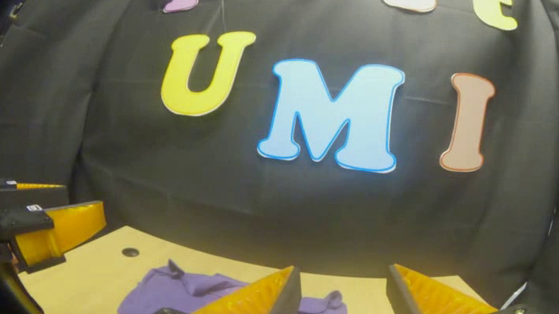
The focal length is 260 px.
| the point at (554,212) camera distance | 41 cm |
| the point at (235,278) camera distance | 59 cm |
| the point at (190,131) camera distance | 71 cm |
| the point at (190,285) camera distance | 48 cm |
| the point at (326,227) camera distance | 62 cm |
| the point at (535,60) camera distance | 44 cm |
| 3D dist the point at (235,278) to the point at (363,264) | 35 cm |
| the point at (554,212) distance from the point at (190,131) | 119 cm |
